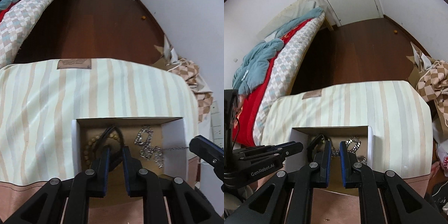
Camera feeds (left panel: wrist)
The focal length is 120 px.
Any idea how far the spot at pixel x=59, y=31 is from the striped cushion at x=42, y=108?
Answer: Around 0.996 m, point to point.
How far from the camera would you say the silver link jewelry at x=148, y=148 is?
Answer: Its depth is about 0.219 m.
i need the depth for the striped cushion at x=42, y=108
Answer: Its depth is about 0.189 m.
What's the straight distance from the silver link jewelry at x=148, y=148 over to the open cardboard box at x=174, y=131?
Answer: Around 0.062 m.
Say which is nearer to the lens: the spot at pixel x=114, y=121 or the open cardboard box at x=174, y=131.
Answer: Closer: the spot at pixel x=114, y=121
